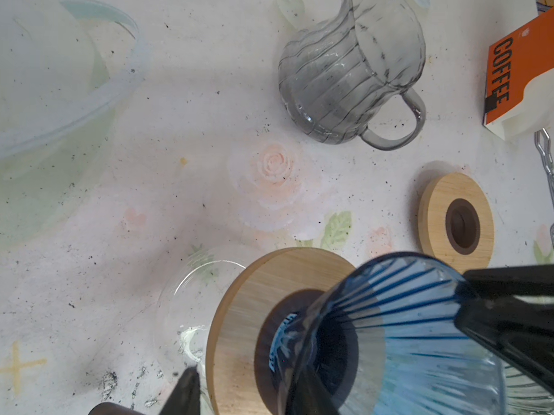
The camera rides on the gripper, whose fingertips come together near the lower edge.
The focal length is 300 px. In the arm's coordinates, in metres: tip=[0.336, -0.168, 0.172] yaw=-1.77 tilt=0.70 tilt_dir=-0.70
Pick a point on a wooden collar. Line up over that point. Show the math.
Wooden collar: at (248, 327)
Going straight down, the gripper lands at: (211, 351)
Gap right in the image ≈ 0.017 m
Gap up in the image ≈ 0.008 m
Image right, in the arm's axes = (cos(yaw), sin(yaw)) = (cos(-1.77), sin(-1.77)) = (-0.198, -0.980)
Image up, in the arm's axes = (-sin(yaw), cos(yaw)) = (0.980, -0.198)
Move = gap right × image right + gap up × image up = 0.017 × (-0.198, -0.980) + 0.008 × (0.980, -0.198) = (0.004, -0.018) m
Goal = tip + move = (0.336, -0.168) + (0.004, -0.018) = (0.340, -0.186) m
Length of the move = √(0.004² + (-0.018)²) = 0.018 m
Lined up before moving (within 0.02 m)? 0.018 < 0.02, so yes
